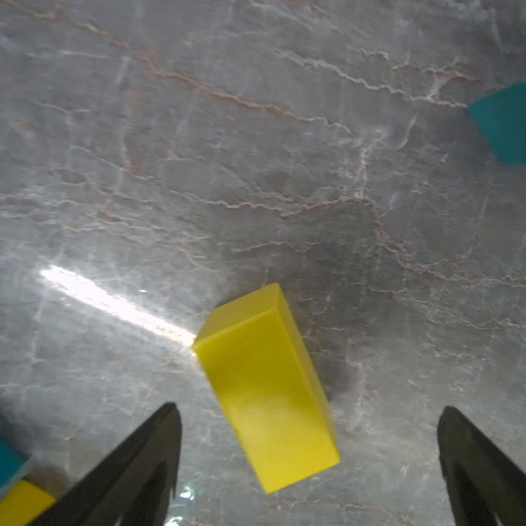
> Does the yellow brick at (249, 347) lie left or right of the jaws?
left
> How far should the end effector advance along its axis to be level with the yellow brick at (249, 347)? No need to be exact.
approximately 1 centimeter
